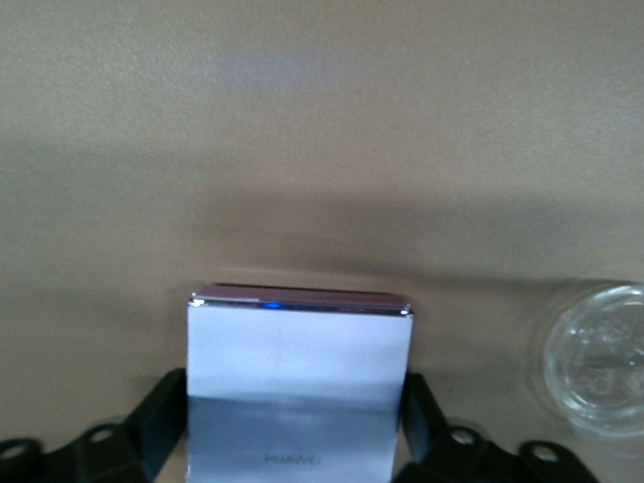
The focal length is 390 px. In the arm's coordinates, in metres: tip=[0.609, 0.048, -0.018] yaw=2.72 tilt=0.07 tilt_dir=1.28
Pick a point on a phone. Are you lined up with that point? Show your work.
Phone: pixel (296, 369)
Going straight down, the gripper lands at: (298, 384)
Gap right in the picture ≈ 0.001 m
Gap up in the picture ≈ 0.022 m
Picture right, in the arm's axes = (cos(yaw), sin(yaw)) = (cos(2.72), sin(2.72)) = (-0.912, 0.409)
Picture up, in the arm's axes = (-sin(yaw), cos(yaw)) = (-0.409, -0.912)
Move = gap right * picture right + gap up * picture up = 0.001 * (-0.912, 0.409) + 0.022 * (-0.409, -0.912) = (-0.010, -0.020) m
Target = tip + move = (0.609, 0.048) + (-0.010, -0.020) = (0.599, 0.028) m
Length of the move = sqrt((-0.010)^2 + (-0.020)^2) = 0.022 m
Lined up (within 0.02 m)? 0.022 >= 0.02, so no
